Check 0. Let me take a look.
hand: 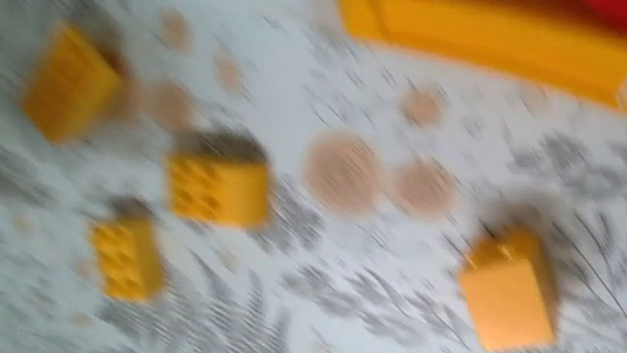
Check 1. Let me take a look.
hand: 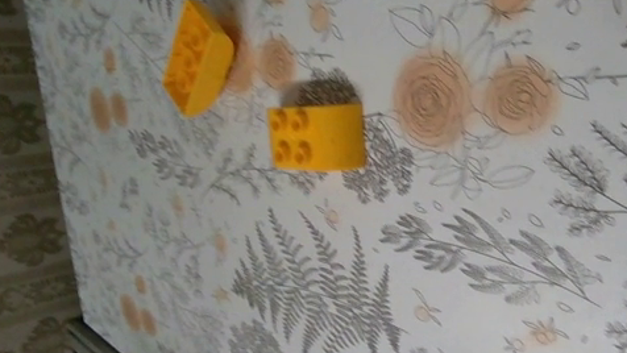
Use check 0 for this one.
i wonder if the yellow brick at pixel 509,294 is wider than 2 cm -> Yes.
